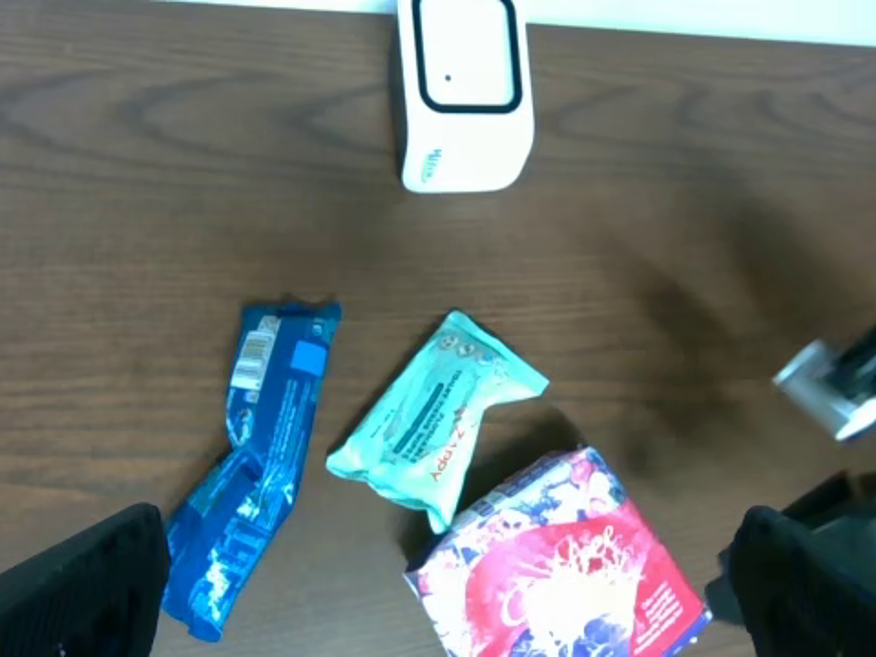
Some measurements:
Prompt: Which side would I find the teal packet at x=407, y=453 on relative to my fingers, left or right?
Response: left

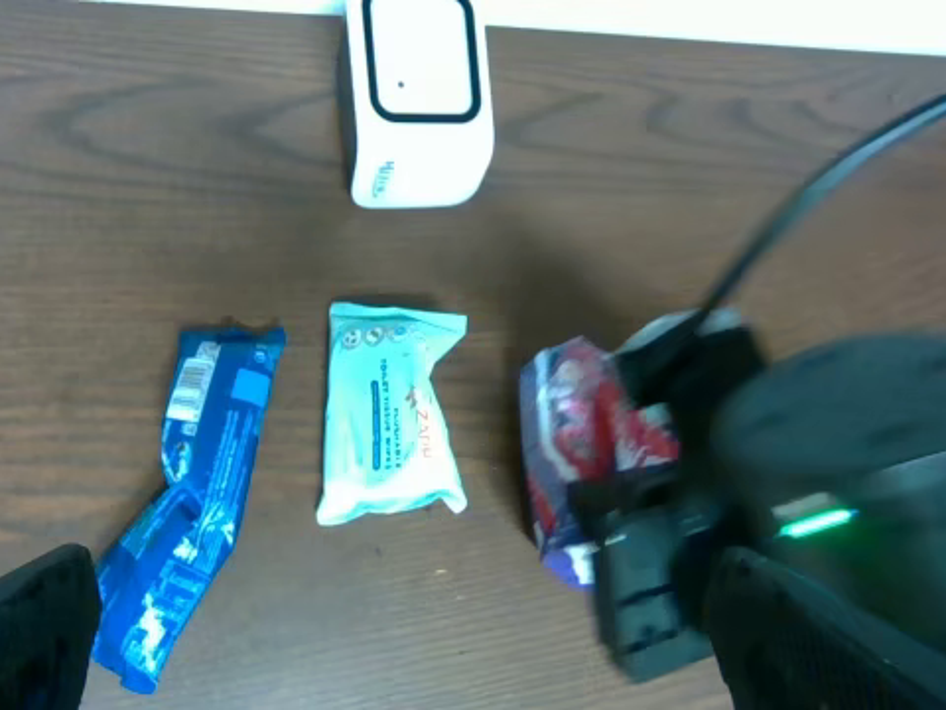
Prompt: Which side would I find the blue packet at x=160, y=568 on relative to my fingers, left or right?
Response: left

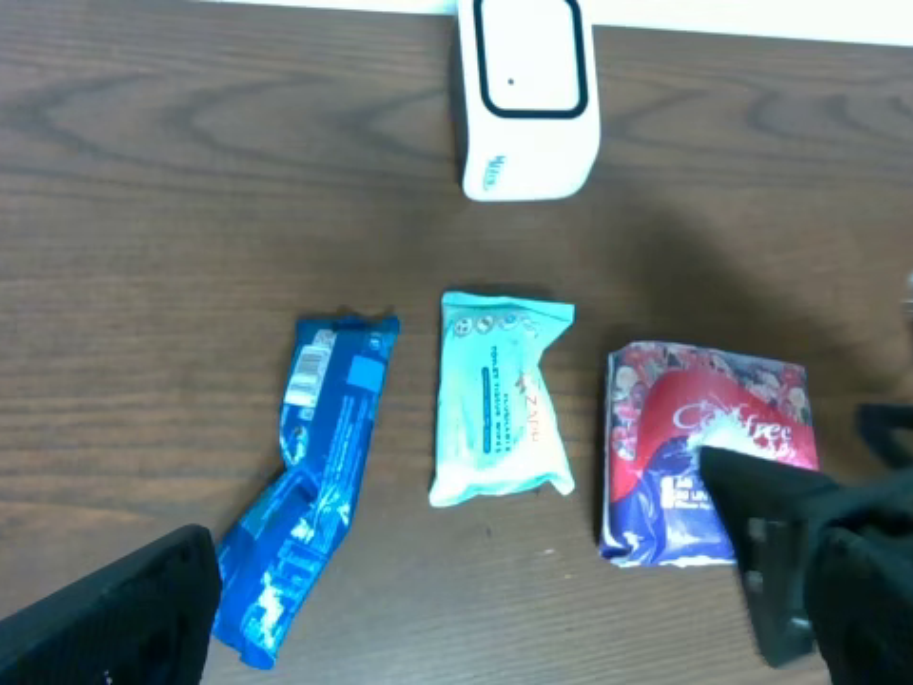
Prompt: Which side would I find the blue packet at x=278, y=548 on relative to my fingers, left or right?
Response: left

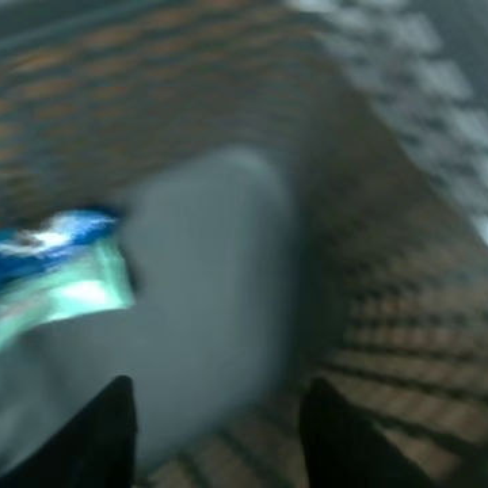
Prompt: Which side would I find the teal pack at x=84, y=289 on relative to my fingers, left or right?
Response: left

